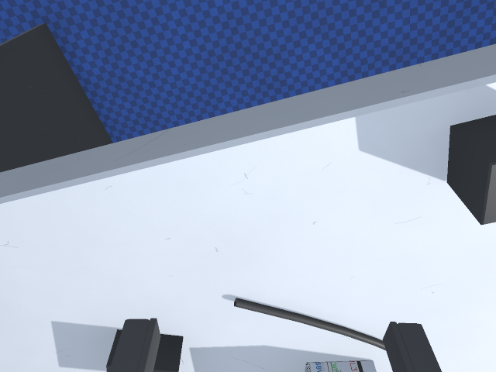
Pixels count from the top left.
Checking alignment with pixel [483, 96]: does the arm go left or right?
The answer is right.
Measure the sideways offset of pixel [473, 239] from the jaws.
Just about 10.1 cm to the right.
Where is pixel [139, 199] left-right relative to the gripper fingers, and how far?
Just about 5.5 cm to the left.
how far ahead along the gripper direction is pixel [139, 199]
About 5.6 cm.
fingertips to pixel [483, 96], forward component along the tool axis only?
That'd be 5.9 cm.
